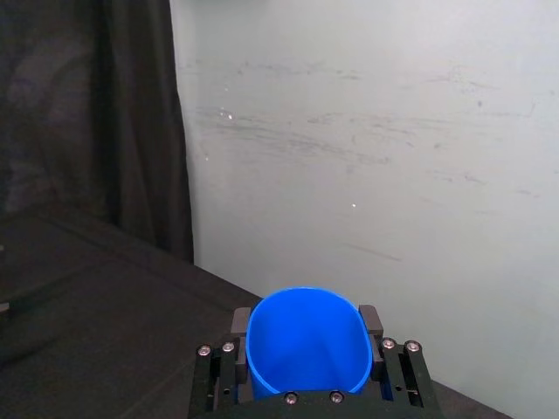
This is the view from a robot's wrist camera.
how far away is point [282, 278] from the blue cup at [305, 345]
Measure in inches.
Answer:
Estimated: 26.1 inches.
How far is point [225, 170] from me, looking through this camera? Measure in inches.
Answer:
Roughly 33.0 inches.
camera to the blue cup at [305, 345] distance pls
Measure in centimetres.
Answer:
18.8 centimetres from the camera.
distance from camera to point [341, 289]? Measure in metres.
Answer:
Estimated at 0.751 metres.
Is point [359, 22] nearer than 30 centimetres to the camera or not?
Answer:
No.
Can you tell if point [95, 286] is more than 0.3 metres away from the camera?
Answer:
Yes.
